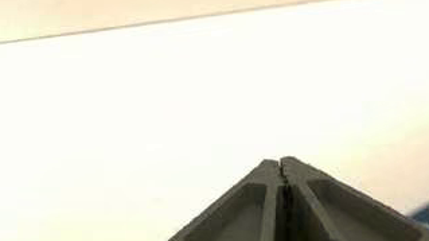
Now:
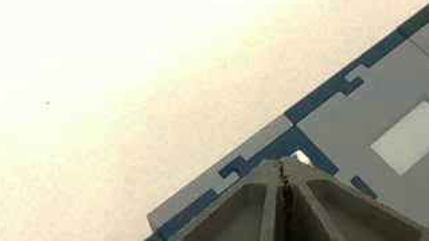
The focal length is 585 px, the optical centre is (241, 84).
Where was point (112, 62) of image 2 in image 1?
[215, 172]
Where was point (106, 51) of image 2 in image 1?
[212, 162]
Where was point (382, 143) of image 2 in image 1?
out of view
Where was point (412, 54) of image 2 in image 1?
out of view
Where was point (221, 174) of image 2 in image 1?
out of view
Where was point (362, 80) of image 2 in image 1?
out of view
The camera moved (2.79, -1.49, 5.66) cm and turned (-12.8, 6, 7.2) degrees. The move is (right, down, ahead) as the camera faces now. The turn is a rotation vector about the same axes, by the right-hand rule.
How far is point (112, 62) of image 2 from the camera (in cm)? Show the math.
In image 1: (215, 172)
Lens distortion: small
Without the rotation = (215, 172) rotated by (12.8, -6, -7.2) degrees = (157, 47)
Shift in x = 157 - 112 = 45 px
Pixels from centre = 157 - 241 = -84 px
Depth = (focal length * move right - pixels from centre * move ahead) / shift = (585 * 2.79 - (-84) * 5.66) / 45 = (1632.15 - (-475.44)) / 45 = 2107.59 / 45 = 46.8 cm
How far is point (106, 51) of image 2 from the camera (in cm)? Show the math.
In image 1: (212, 162)
Lens distortion: small
Without the rotation = (212, 162) rotated by (12.8, -6, -7.2) degrees = (152, 38)
Shift in x = 152 - 106 = 46 px
Pixels from centre = 152 - 241 = -89 px
Depth = (focal length * move right - pixels from centre * move ahead) / shift = (585 * 2.79 - (-89) * 5.66) / 46 = (1632.15 - (-503.74)) / 46 = 2135.89 / 46 = 46.4 cm
